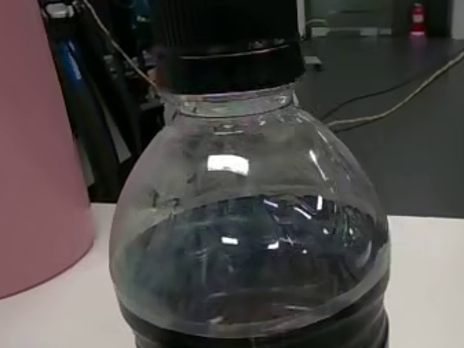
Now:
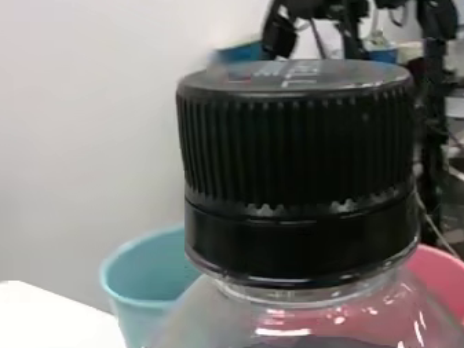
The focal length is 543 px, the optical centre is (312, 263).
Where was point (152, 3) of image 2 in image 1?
out of view
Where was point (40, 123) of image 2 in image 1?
out of view
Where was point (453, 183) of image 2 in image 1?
hidden
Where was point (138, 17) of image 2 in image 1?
out of view
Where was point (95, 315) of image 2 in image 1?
out of view
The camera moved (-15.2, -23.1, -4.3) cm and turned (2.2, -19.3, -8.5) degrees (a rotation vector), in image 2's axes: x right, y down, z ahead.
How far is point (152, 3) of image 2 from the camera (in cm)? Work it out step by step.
Match in image 1: out of view, so can't triangulate
Depth by eye ≈ 172.9 cm
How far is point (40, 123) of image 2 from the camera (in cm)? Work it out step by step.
Match in image 1: out of view, so can't triangulate
Depth by eye ≈ 150.7 cm
